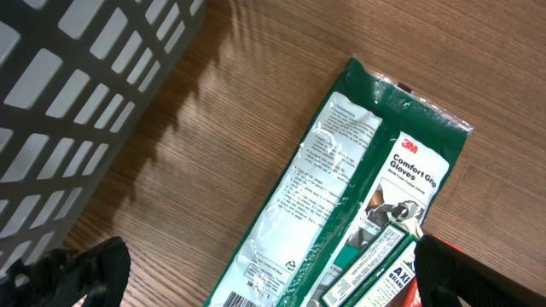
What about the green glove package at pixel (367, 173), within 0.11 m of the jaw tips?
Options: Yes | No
No
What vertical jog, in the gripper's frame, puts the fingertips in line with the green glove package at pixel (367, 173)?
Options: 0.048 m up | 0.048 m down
0.048 m down
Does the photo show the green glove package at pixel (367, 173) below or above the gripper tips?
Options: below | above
above
